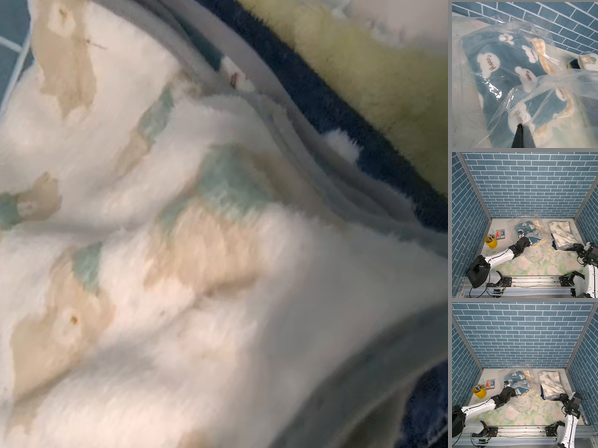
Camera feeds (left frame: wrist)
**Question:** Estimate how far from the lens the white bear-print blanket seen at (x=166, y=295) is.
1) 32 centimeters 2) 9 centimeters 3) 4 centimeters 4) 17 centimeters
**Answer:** 4

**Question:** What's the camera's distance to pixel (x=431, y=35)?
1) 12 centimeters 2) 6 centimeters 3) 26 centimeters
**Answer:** 3

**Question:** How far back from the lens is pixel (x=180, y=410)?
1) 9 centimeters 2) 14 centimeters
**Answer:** 2

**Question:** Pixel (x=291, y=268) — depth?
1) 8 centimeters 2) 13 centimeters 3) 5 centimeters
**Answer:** 2

